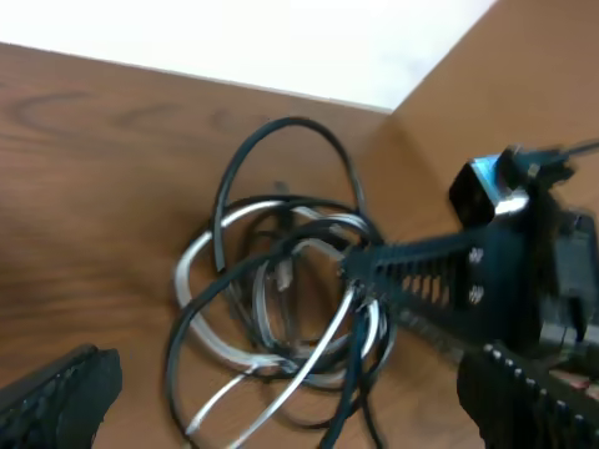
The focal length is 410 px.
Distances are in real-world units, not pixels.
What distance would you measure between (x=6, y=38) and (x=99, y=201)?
217 millimetres

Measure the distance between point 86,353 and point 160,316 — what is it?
290mm

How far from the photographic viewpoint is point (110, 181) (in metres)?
0.409

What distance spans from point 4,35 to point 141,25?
0.475 ft

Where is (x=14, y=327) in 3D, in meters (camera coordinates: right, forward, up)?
(-0.208, 0.289, -0.075)

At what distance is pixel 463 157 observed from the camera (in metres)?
0.884

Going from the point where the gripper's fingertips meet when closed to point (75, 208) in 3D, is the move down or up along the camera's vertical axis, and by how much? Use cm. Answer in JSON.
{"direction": "up", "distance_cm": 4.8}

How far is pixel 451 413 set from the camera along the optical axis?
1.680 ft

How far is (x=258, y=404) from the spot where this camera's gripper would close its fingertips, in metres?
0.304

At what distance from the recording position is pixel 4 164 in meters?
0.353

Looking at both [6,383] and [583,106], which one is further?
[583,106]

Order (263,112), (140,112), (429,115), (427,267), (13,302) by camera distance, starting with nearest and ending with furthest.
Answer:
(427,267)
(13,302)
(140,112)
(263,112)
(429,115)

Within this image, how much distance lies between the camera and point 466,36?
2.785ft

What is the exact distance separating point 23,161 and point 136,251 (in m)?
0.131

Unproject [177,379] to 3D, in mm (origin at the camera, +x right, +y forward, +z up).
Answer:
(-102, 336, -130)

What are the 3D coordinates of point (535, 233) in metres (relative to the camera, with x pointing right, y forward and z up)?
(0.114, 0.197, -0.005)

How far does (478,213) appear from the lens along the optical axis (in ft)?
0.806

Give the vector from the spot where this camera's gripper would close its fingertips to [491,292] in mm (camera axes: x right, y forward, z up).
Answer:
(91, 94, 2)

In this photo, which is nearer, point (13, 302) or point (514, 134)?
point (13, 302)

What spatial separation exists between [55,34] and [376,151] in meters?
0.572

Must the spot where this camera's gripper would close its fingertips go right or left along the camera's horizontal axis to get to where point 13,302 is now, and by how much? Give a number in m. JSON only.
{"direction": "left", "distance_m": 0.212}

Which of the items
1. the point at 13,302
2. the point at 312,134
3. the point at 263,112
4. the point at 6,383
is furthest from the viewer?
the point at 312,134

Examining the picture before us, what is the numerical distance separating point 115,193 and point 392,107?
745 mm

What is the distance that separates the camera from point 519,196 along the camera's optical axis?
0.227 m

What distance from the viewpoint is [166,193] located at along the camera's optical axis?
0.444 m

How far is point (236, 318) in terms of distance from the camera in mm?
405

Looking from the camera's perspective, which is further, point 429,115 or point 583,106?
point 429,115
